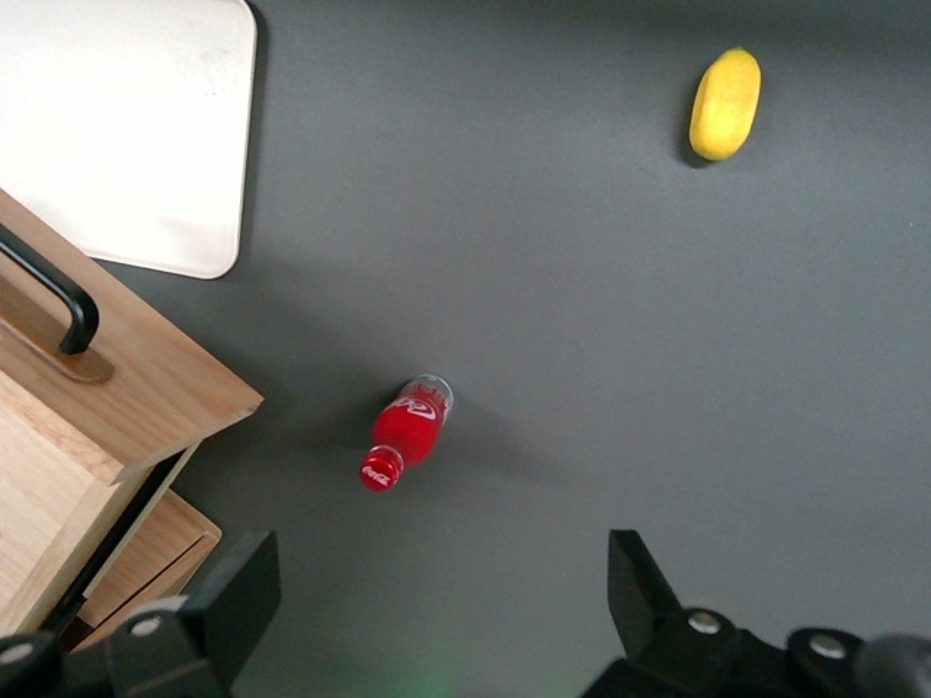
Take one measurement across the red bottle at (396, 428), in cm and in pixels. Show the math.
Physical span ≈ 5.3 cm
Endpoints: (377, 419), (433, 447)
Apparent span = √((433 - 377)² + (447 - 419)²) = 63 px
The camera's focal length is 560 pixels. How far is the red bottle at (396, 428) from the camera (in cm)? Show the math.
Depth = focal length · physical span / apparent span = 560 · 5.3 / 63 = 47.1 cm
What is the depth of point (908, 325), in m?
0.526
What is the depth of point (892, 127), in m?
0.493
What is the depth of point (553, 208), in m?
0.532
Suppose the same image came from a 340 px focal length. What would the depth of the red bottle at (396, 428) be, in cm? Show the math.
Depth = focal length · physical span / apparent span = 340 · 5.3 / 63 = 28.6 cm
